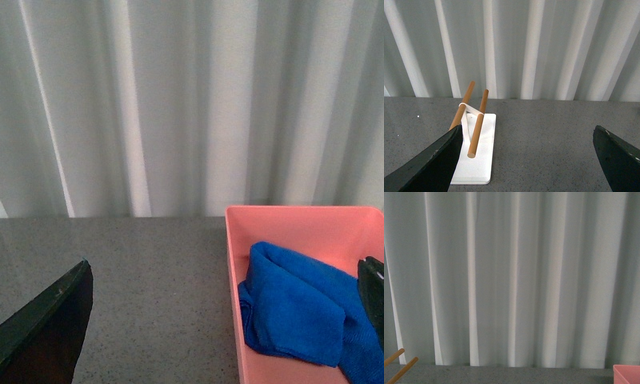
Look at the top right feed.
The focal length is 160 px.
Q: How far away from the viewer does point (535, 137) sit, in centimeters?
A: Approx. 49.8 centimeters
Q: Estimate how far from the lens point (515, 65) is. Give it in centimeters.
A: Approx. 63.9 centimeters
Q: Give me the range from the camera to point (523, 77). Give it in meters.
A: Approx. 0.647 meters
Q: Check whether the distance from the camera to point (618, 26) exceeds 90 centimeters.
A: No
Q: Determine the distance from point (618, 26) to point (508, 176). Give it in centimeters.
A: Approx. 58.2 centimeters
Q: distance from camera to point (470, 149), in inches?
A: Approx. 11.9 inches
